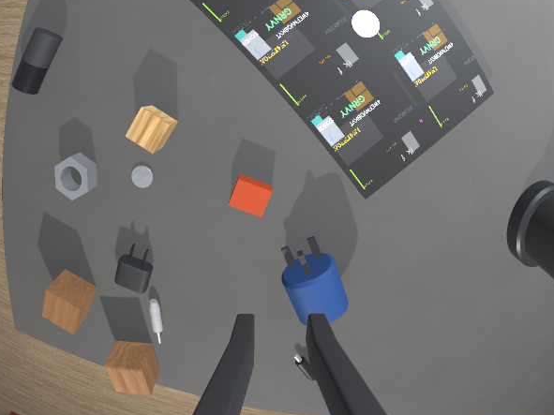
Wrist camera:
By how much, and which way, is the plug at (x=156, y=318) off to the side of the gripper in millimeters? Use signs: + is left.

106

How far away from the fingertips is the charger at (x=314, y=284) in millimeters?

101

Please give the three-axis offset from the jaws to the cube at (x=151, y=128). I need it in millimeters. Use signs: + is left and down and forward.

(84, -77, 107)

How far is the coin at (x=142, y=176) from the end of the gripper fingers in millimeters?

170

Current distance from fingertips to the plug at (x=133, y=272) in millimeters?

170

